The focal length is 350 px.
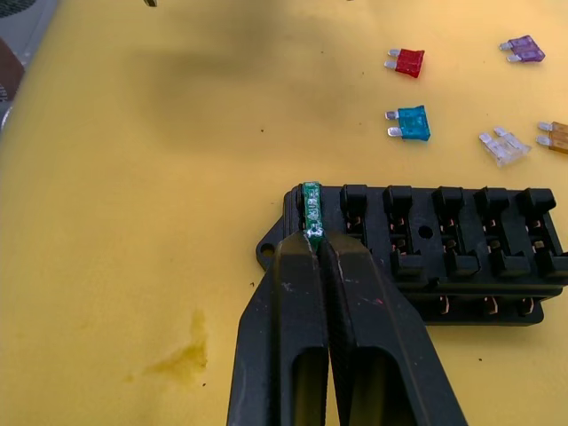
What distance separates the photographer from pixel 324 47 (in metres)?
0.20

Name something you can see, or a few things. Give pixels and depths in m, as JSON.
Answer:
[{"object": "green fuse", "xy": [311, 205], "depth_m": 0.110}]

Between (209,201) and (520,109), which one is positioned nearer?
(209,201)

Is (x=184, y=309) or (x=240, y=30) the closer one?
(x=184, y=309)

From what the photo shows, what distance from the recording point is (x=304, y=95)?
181mm

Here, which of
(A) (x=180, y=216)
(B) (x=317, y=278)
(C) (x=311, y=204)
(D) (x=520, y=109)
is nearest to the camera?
(B) (x=317, y=278)

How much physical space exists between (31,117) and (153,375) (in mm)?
131

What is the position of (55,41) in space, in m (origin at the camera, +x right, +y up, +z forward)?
(-0.123, 0.091, 0.183)

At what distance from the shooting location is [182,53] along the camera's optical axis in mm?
185

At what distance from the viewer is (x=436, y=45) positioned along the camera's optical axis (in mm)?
207

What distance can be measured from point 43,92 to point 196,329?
139 mm

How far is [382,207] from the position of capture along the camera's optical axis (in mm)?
135

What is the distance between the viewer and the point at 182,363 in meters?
0.12

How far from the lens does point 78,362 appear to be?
0.12 meters

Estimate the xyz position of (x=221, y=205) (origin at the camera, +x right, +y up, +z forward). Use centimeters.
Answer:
(-2.7, 0.2, 14.7)

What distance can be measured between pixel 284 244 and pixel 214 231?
0.210ft

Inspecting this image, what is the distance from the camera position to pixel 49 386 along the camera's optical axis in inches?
4.43

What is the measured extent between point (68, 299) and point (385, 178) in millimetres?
139
